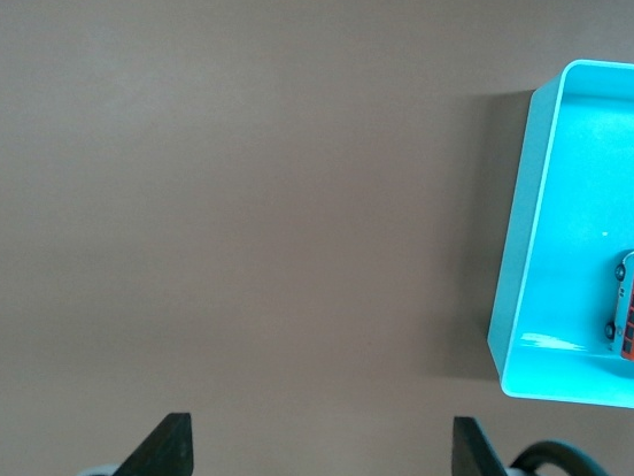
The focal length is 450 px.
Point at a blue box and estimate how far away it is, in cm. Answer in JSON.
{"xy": [619, 168], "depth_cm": 48.9}
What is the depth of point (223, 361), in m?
0.56
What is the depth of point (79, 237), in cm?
53.1
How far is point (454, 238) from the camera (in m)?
0.52
